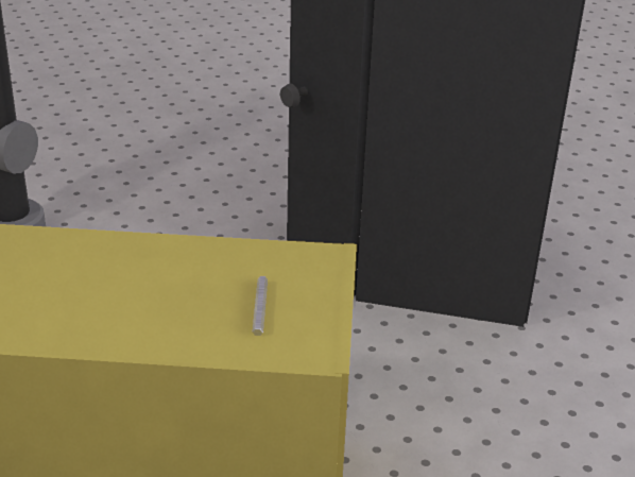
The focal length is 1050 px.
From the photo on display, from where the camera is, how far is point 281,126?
1.702 meters

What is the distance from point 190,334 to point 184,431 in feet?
0.267

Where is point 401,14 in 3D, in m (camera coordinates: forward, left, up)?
(1.100, -0.088, 0.233)

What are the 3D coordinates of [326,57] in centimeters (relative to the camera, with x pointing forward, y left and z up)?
(117.8, -1.0, 20.2)

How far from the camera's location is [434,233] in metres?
1.233

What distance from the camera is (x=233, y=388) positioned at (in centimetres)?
82.7

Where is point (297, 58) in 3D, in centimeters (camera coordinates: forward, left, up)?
(121.9, 2.3, 20.8)

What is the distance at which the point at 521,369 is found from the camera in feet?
3.969

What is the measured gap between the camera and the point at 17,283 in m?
0.904

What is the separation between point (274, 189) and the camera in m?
1.534

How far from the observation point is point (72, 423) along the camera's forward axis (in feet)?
2.820

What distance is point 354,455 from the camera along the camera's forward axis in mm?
1085

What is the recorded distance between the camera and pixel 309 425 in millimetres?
844
